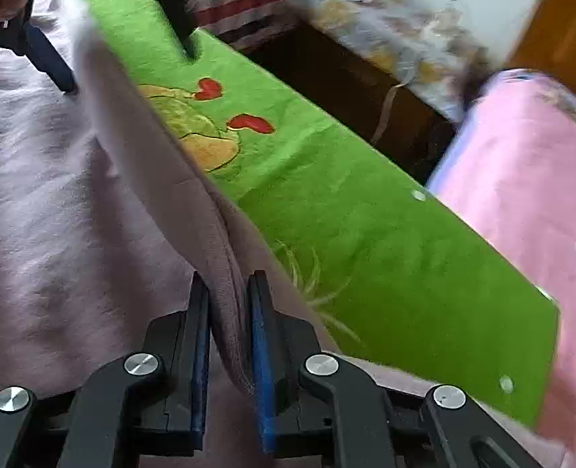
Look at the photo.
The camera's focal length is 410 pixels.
closer one? the point at column 41, row 99 / the point at column 279, row 199 -> The point at column 41, row 99
Say how far the point at column 41, row 99 is from the point at column 15, row 103. -> Roughly 17 mm
camera to the point at column 370, row 194 distance pls -> Roughly 284 mm
Give the 3D distance separating the point at column 279, row 199 and the point at column 400, row 211. -> Roughly 86 mm
What distance separates the point at column 401, row 251 from the camera? -> Roughly 262 mm
Please compute the straight-line distance between the point at column 370, row 194 and the point at column 544, row 216. -> Roughly 437 mm
